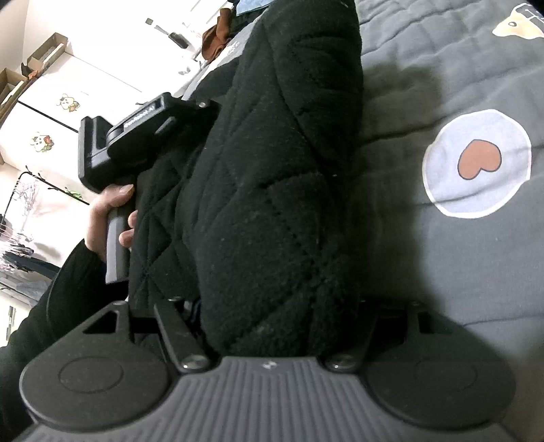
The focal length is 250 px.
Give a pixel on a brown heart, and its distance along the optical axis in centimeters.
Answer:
(477, 163), 9.9 centimeters

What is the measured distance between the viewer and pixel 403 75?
160mm

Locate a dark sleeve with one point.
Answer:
(68,289)

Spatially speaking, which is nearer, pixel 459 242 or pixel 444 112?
pixel 459 242

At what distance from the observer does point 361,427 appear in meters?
0.036

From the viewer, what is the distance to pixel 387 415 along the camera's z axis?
0.038 m

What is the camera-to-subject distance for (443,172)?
116 mm

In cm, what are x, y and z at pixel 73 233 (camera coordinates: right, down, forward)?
(-187.6, 5.2, 188.7)

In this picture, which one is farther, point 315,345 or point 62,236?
point 62,236

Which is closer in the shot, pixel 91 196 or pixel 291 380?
pixel 291 380

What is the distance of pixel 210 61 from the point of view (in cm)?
91.8

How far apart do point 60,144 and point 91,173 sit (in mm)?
2149

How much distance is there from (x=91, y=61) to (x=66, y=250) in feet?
6.316

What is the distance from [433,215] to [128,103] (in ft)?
8.937

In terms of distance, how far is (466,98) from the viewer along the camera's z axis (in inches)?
4.40

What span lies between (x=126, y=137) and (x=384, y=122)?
205mm

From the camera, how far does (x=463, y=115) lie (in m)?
0.112

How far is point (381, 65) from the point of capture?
181 millimetres

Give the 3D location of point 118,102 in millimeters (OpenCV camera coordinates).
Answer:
(-1492, -1235, 1932)
